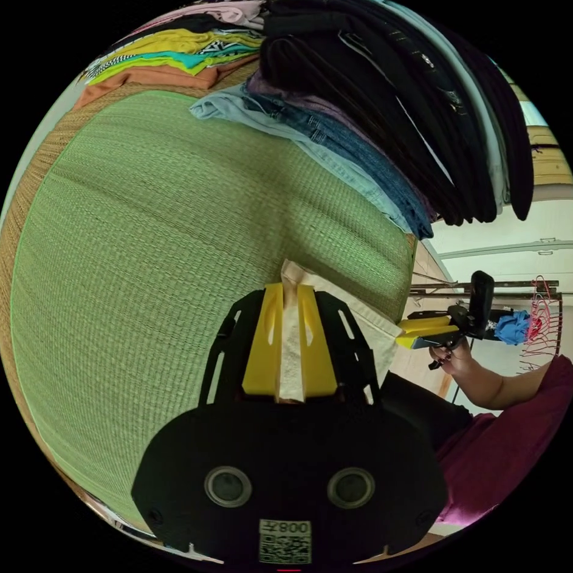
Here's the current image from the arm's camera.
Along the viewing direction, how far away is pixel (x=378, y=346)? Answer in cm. 34.0 centimetres
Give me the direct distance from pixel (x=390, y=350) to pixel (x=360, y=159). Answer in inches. 16.6 inches
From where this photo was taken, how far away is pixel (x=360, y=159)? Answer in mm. 250 millimetres
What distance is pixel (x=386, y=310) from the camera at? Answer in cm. 36.3 centimetres
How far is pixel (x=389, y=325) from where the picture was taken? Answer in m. 0.337 metres
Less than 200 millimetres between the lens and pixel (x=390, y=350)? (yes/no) No
